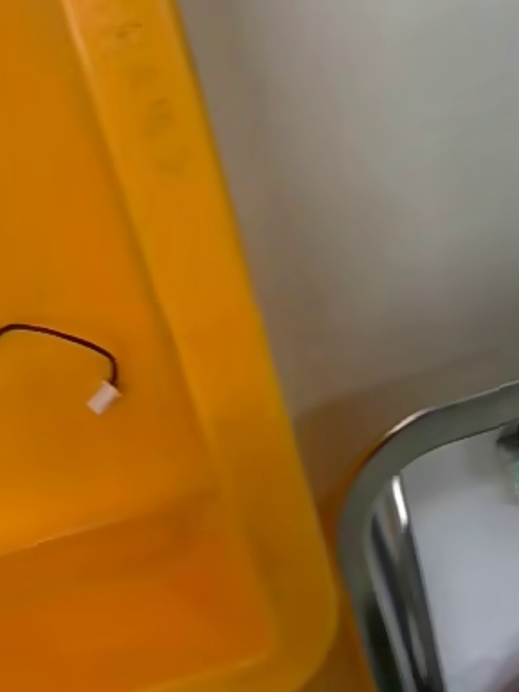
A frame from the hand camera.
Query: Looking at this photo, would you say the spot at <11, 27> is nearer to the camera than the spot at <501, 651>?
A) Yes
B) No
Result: A
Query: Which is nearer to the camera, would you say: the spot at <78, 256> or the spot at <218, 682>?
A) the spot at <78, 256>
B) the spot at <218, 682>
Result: B
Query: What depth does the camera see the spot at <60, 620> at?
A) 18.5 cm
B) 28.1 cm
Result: A
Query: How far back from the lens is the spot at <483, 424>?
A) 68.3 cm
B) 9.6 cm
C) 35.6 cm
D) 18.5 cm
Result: D
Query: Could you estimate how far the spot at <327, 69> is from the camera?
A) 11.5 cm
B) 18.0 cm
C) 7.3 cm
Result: B
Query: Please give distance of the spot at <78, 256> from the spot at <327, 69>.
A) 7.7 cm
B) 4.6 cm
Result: A
